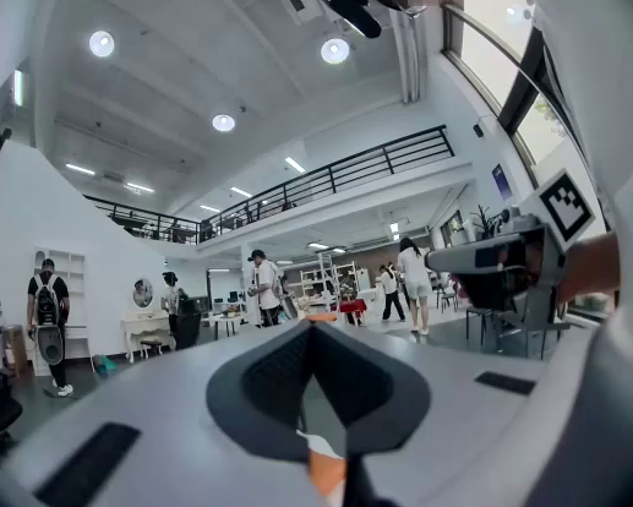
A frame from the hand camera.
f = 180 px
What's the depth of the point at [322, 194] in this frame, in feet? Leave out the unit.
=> 13.6
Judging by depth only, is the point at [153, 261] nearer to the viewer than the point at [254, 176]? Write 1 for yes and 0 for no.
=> 1
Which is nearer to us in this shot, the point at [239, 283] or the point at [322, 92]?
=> point at [322, 92]
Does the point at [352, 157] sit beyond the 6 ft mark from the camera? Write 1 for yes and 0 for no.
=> 1
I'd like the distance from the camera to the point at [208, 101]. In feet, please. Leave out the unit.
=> 11.4
